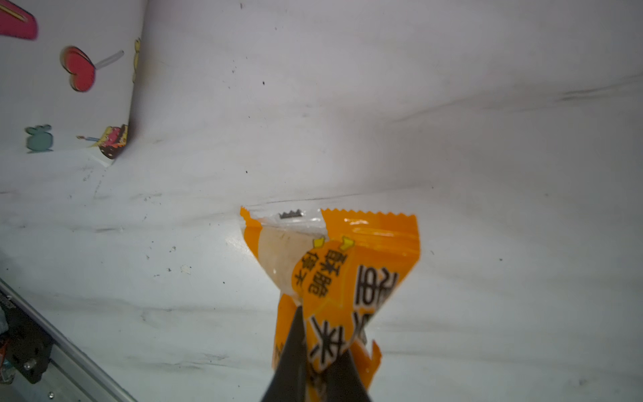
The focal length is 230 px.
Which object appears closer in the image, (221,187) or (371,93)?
(371,93)

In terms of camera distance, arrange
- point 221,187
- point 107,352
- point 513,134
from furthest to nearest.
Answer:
point 107,352, point 221,187, point 513,134

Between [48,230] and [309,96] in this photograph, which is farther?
[48,230]

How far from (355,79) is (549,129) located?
13.2cm

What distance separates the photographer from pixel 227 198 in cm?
21.0

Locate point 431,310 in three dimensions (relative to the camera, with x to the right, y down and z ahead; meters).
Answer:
(0.091, 0.085, 0.174)

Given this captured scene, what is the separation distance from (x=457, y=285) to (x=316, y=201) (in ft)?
0.40

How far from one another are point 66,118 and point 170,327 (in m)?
0.20

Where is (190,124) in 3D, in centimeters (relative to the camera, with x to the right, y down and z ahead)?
(-11.7, -6.1, 21.4)

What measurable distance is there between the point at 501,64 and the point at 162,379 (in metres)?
0.41

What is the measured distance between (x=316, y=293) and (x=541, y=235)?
17.2 cm

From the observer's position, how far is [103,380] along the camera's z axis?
0.28 metres

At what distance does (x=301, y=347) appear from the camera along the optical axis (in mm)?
72

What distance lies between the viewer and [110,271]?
0.26 metres

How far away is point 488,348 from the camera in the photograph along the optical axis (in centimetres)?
16.6

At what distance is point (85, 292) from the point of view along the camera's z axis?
27.3cm

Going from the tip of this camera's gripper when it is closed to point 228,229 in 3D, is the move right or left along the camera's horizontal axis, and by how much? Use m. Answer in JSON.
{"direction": "left", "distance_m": 0.082}

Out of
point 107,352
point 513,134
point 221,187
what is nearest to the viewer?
point 513,134

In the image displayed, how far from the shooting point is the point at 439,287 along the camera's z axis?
0.561 ft

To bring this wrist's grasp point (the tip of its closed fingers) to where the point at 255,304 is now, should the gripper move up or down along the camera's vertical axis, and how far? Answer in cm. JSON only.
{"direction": "down", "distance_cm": 4.8}

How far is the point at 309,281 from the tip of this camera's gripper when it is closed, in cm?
2.8

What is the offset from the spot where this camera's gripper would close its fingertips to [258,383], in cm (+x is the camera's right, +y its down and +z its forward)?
(-5.5, 12.2, 12.3)

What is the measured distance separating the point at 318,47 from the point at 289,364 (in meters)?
0.19

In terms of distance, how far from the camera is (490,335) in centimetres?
16.5

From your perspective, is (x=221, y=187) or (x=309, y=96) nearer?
(x=309, y=96)

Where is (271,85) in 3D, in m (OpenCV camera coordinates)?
(-0.036, -0.084, 0.190)

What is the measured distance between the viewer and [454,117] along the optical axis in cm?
15.9
